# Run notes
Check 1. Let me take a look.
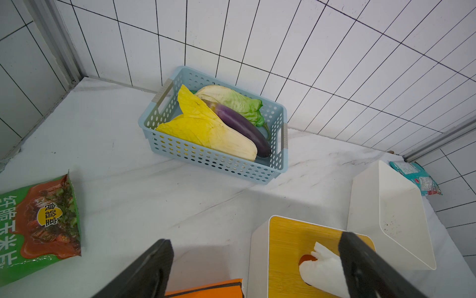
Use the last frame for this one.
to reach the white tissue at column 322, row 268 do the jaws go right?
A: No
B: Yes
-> B
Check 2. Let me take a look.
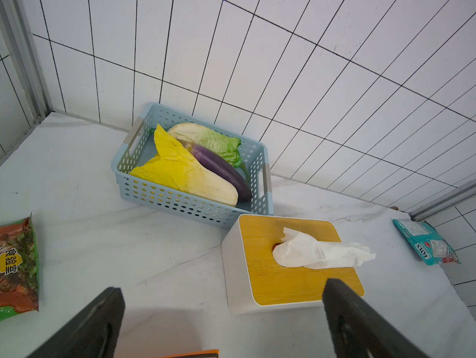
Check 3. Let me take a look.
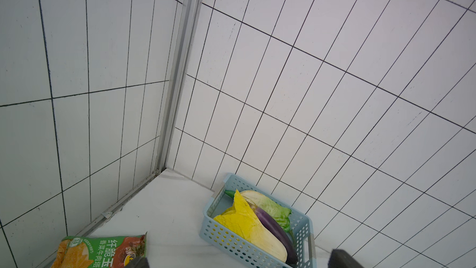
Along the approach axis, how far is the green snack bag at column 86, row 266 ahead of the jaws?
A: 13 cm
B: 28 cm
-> A
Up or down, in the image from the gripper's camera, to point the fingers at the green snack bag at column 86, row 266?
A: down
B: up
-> A
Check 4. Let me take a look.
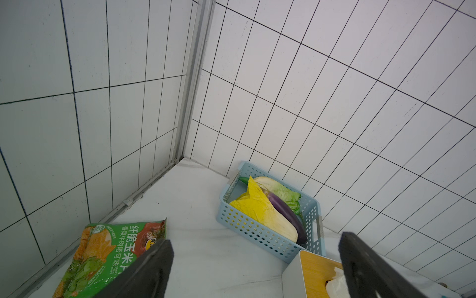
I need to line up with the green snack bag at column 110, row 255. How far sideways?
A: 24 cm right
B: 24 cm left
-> B
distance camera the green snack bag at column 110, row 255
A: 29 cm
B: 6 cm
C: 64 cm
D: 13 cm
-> A
